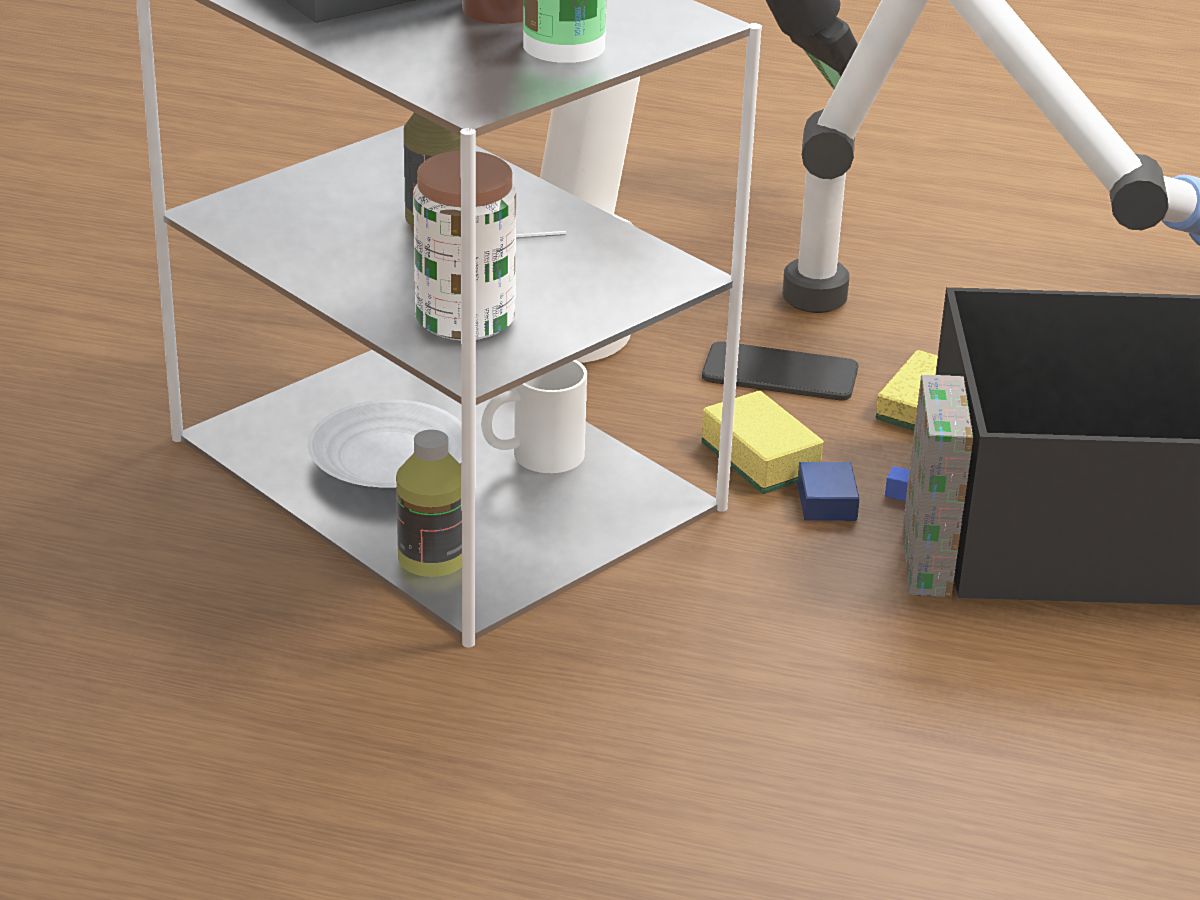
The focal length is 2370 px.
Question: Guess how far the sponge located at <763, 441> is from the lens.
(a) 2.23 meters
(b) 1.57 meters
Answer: (a) 2.23 meters

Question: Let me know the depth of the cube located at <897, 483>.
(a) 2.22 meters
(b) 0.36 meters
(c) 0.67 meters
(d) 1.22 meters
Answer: (a) 2.22 meters

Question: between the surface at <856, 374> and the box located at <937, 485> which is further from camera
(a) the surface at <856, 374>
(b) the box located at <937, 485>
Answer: (a) the surface at <856, 374>

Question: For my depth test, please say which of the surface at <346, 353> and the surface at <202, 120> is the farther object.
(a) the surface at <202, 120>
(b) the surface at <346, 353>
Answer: (a) the surface at <202, 120>

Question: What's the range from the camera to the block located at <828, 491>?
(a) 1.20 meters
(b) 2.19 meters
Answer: (b) 2.19 meters

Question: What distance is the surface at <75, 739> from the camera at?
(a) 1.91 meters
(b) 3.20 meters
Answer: (a) 1.91 meters

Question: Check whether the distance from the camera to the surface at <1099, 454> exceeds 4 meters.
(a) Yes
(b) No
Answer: (b) No

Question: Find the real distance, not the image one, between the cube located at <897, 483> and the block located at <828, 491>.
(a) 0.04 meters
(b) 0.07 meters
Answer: (b) 0.07 meters

